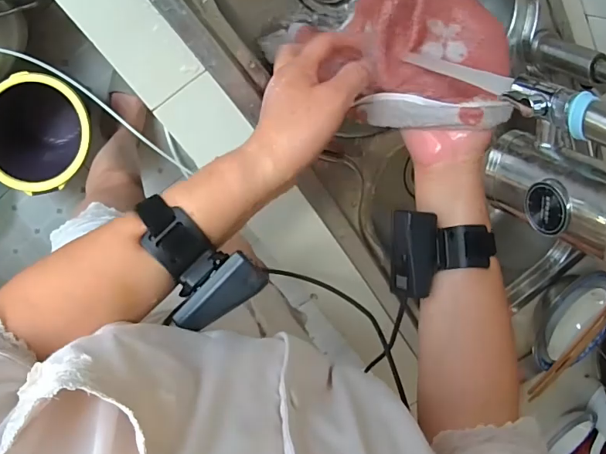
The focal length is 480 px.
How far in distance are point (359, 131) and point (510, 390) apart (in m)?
0.31

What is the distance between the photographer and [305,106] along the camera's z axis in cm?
33.9

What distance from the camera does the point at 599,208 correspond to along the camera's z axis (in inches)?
8.96

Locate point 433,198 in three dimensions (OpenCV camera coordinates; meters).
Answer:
(0.113, -0.025, 0.401)

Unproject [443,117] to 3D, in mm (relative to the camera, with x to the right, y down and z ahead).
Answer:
(120, -92, 383)

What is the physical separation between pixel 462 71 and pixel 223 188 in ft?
0.66

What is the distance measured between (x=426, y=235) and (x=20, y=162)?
1098 millimetres

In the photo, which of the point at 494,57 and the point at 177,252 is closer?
the point at 177,252

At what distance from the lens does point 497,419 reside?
1.092ft

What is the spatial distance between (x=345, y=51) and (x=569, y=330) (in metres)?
0.61

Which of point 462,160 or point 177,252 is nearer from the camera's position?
point 177,252

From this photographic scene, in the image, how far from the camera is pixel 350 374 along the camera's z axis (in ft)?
1.15

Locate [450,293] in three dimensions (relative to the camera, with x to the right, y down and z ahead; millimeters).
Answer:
(123, 54, 380)

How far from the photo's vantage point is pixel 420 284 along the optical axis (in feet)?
1.23

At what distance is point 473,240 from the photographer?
38.4cm

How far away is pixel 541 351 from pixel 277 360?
566 millimetres

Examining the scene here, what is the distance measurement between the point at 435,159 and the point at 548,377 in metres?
0.53

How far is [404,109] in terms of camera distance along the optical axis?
1.304ft

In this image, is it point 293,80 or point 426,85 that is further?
point 426,85

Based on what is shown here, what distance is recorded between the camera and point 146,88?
0.41 metres

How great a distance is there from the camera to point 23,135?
1084 mm

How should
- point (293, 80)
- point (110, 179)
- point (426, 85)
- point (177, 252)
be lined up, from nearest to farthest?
point (177, 252) < point (293, 80) < point (426, 85) < point (110, 179)

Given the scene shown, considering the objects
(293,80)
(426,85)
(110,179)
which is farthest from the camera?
(110,179)
